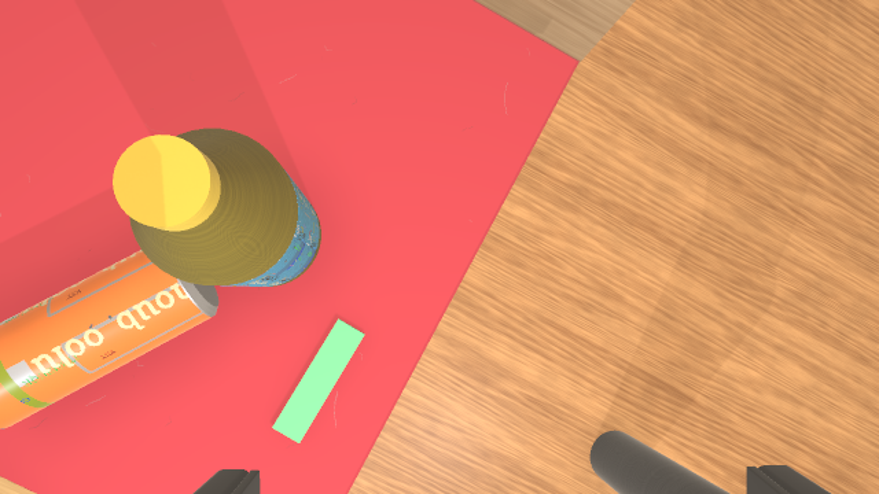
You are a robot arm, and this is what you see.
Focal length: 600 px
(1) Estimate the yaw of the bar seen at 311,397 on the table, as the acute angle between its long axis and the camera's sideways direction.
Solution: 59 deg
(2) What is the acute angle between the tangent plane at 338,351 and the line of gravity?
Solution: 90 deg
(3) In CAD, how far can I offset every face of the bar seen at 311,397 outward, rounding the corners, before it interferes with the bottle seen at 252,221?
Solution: 3.7 cm
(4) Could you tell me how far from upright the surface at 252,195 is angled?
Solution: 28 deg
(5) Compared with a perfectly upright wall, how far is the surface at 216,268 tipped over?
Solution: 28 deg
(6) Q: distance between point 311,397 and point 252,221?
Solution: 17.7 cm
